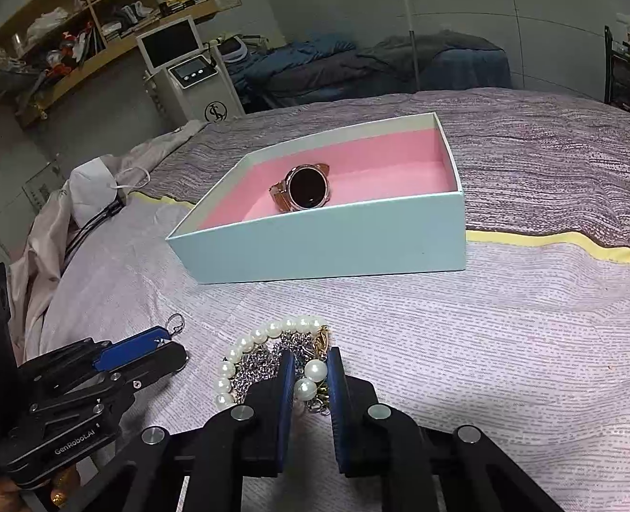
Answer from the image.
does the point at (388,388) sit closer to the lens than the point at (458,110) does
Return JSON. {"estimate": true}
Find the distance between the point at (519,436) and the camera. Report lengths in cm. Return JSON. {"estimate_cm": 7.3}
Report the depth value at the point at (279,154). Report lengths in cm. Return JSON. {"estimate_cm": 28.9}
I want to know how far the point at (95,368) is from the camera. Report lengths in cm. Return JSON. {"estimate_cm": 14.5}
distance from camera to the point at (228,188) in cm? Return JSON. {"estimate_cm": 26.6}
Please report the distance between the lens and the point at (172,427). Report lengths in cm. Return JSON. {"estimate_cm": 13.1}
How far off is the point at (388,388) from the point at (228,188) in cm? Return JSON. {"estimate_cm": 22.5}
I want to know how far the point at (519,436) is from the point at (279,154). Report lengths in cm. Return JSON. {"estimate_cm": 29.6}
